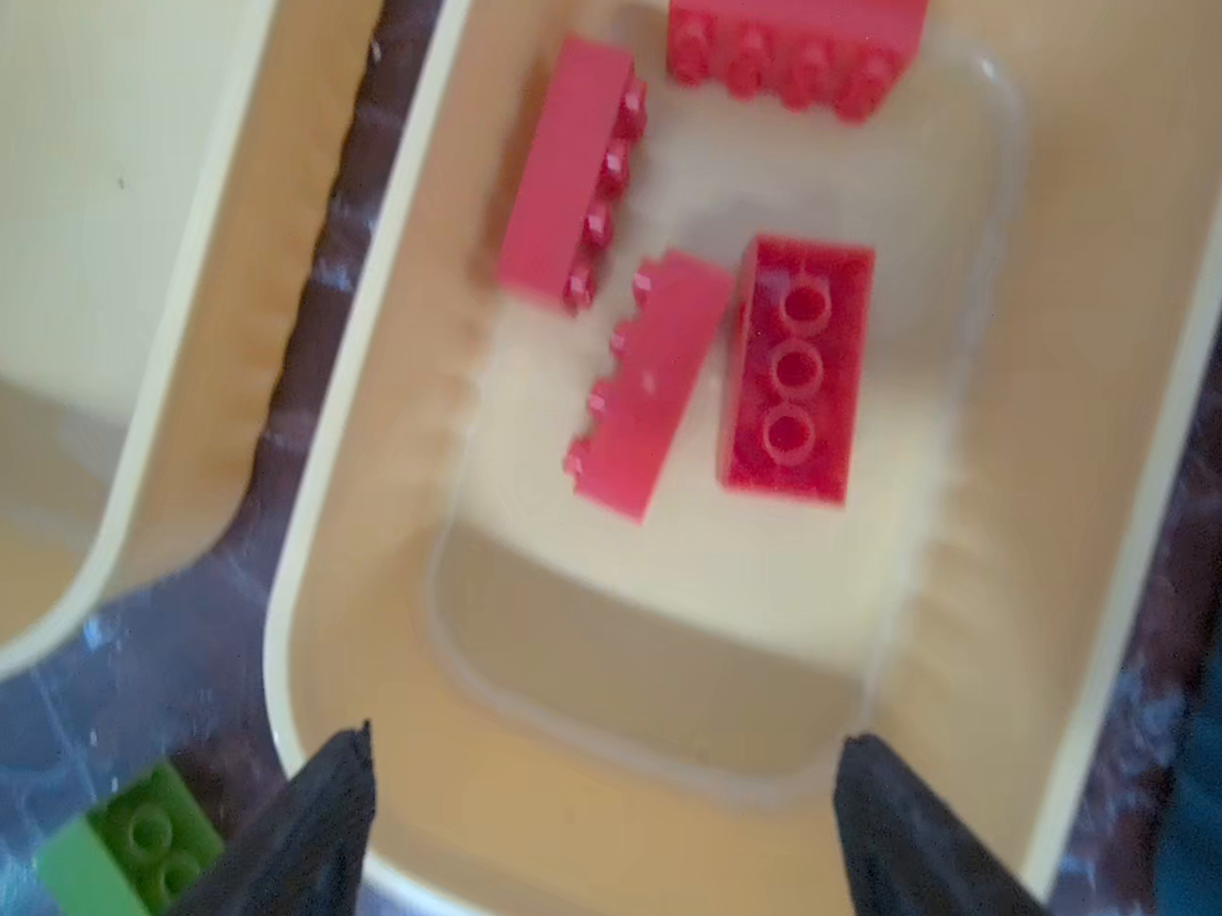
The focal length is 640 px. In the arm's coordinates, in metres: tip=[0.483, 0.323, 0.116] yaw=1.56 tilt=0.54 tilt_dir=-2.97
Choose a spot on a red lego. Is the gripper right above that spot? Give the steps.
Red lego: pixel (798, 22)
Where the gripper would land: (623, 600)
Offset right in the image ≈ 0.047 m
Offset up in the image ≈ 0.143 m
Image right, in the arm's axes = (cos(yaw), sin(yaw)) = (cos(1.56), sin(1.56)) = (0.011, 1.000)
Image up, in the arm's axes = (-sin(yaw), cos(yaw)) = (-1.000, 0.011)
Move = offset right · image right + offset up · image up = 0.047 · (0.011, 1.000) + 0.143 · (-1.000, 0.011) = (-0.142, 0.049) m
Goal = tip + move = (0.483, 0.323) + (-0.142, 0.049) = (0.341, 0.372) m
Length of the move = √((-0.142)² + 0.049²) = 0.150 m
Lined up (within 0.02 m)? 0.150 ≥ 0.02, so no
